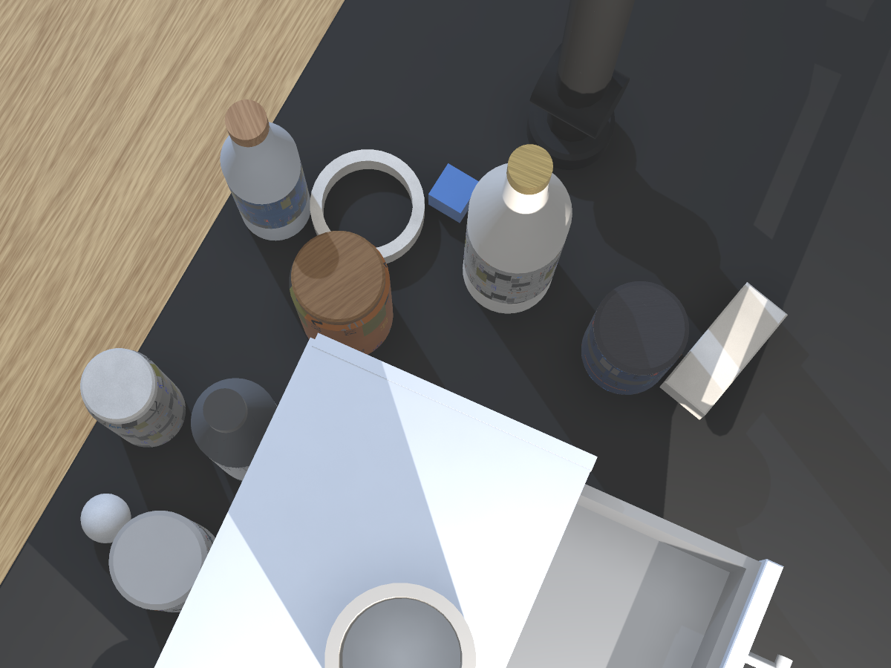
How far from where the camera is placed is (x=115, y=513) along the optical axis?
127.7cm

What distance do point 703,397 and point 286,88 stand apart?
108.0cm

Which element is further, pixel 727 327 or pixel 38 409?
pixel 38 409

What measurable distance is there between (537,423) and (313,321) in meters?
0.229

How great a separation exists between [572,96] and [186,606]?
487mm

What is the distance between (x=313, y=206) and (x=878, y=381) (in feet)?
1.620

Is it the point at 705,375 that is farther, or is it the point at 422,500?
the point at 705,375

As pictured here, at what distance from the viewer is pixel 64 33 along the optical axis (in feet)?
7.311

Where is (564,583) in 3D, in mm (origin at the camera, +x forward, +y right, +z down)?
(1123, 83, 175)

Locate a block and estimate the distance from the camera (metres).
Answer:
(723, 351), 1.313 metres

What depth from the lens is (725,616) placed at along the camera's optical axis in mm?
1067

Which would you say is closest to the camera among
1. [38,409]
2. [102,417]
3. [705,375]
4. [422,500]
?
[422,500]

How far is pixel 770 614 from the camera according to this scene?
130.5 cm

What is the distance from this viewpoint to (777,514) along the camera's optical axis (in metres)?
1.320

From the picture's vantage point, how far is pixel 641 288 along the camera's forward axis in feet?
4.073

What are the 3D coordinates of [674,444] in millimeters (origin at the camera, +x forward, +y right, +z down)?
(1330, 190, 91)

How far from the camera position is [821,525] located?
131.9 centimetres

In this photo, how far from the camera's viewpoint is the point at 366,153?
1349 millimetres
